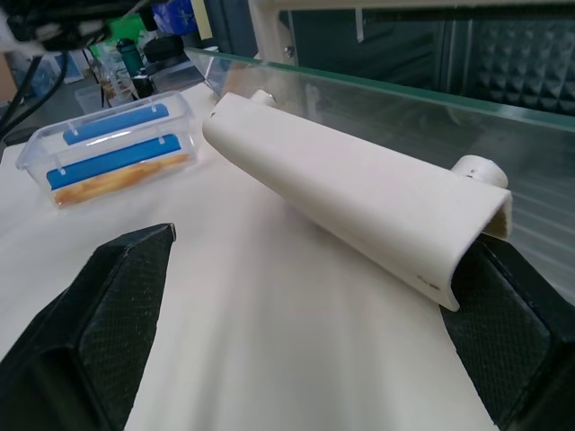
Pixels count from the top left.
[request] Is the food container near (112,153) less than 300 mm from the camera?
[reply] Nope
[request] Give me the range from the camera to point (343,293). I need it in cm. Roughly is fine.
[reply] 23 cm
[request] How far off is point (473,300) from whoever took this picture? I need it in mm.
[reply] 73 mm
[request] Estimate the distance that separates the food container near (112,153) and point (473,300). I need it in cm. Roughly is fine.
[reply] 38 cm
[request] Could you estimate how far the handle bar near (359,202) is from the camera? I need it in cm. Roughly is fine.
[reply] 10 cm
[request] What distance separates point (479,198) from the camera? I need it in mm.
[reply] 79 mm
